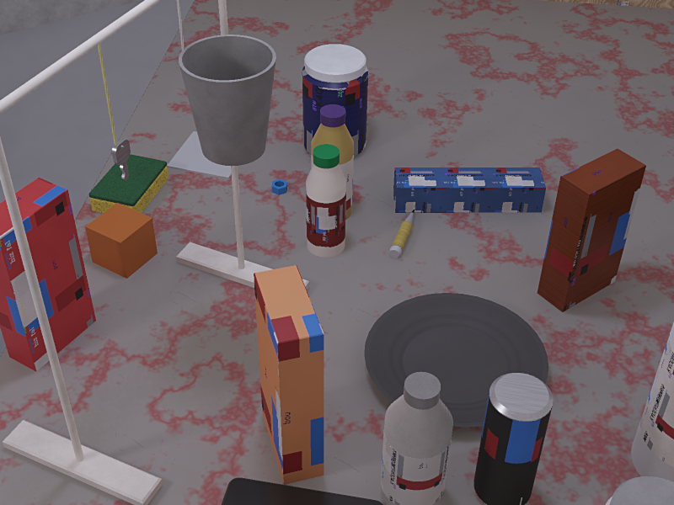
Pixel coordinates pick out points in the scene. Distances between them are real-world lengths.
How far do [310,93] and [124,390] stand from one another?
469 millimetres

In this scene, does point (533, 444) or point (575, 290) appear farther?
point (575, 290)

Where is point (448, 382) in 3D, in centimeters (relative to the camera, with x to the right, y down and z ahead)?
(11.5, 13.4, 96.8)

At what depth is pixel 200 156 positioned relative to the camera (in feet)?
4.195

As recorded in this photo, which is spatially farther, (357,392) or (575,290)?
(575,290)

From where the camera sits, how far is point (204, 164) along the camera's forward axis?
1264 millimetres

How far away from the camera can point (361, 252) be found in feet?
3.709

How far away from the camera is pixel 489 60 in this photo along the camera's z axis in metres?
1.495

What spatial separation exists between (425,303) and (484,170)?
23.8 centimetres

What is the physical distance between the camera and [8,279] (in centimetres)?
89.5

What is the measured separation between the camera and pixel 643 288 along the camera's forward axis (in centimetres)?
108.7

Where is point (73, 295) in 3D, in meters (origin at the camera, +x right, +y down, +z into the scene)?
(-0.276, 0.045, 0.987)

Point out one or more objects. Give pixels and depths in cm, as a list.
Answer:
- bottle [326,203]: 107.1 cm
- nut [279,187]: 121.3 cm

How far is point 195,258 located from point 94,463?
0.981ft

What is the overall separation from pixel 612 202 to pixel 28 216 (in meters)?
0.587

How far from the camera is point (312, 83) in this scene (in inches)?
47.44

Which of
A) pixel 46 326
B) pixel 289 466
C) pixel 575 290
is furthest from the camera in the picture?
pixel 575 290

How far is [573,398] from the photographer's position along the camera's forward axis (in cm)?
95.9
